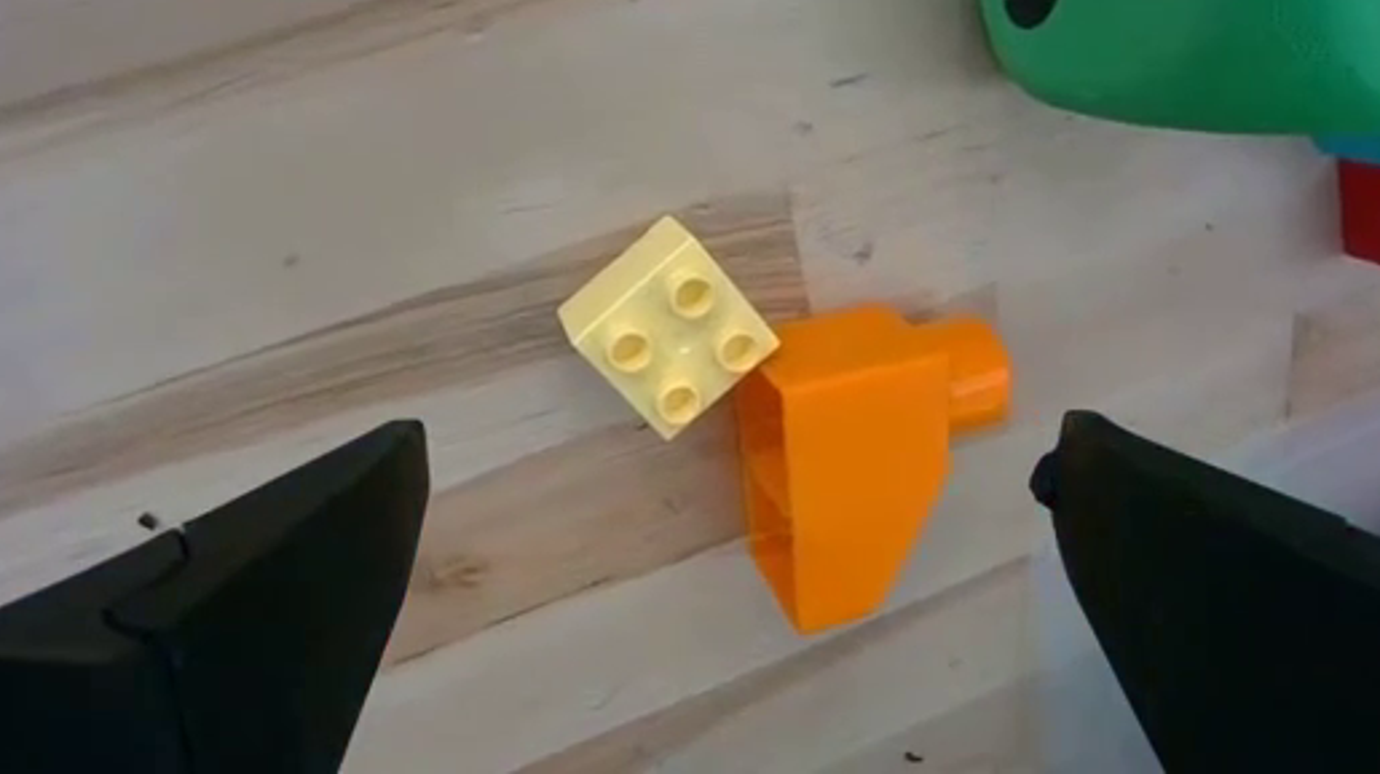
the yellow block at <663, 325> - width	0.031 m
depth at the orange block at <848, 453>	0.177 m
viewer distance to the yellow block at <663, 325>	0.169 m
